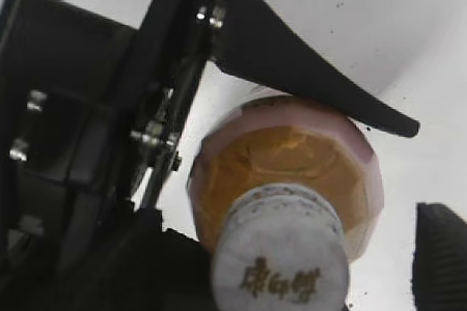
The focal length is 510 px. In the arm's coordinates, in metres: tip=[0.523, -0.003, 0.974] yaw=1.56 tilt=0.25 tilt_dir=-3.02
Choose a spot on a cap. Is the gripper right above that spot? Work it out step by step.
Cap: at (279, 267)
Spot straight below the gripper: (292, 246)
Error right in the image: about -0.002 m
Error up in the image: about 0.004 m
Image right, in the arm's axes = (cos(yaw), sin(yaw)) = (cos(1.56), sin(1.56)) = (0.011, 1.000)
Image up, in the arm's axes = (-sin(yaw), cos(yaw)) = (-1.000, 0.011)
Move = error right * image right + error up * image up = -0.002 * (0.011, 1.000) + 0.004 * (-1.000, 0.011) = (-0.004, -0.002) m
New position = tip + move = (0.523, -0.003) + (-0.004, -0.002) = (0.519, -0.005) m
Distance to move = sqrt((-0.004)^2 + (-0.002)^2) = 0.004 m
Lined up (within 0.02 m)? 0.004 < 0.02, so yes
